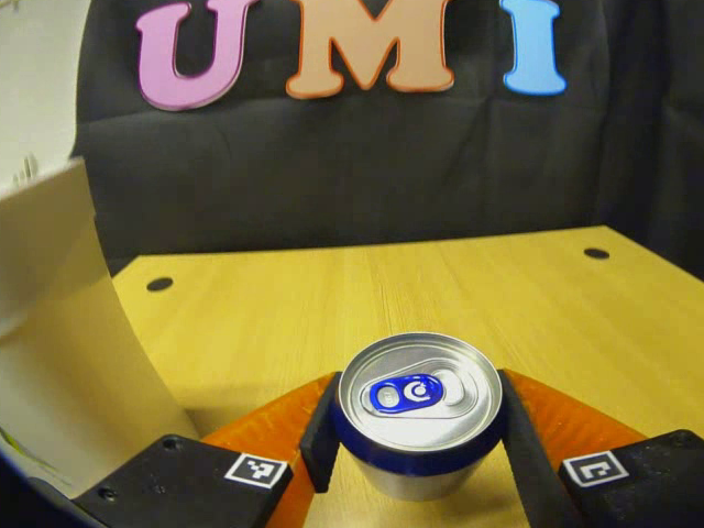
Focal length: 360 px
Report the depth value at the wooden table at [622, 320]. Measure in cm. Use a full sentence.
The camera sees the wooden table at [622, 320] at a depth of 38.3 centimetres.
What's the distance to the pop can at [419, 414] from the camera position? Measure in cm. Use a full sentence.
In this image, the depth of the pop can at [419, 414] is roughly 11.9 centimetres.
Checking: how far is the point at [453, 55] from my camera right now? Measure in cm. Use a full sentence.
The picture puts the point at [453, 55] at a depth of 56.4 centimetres.
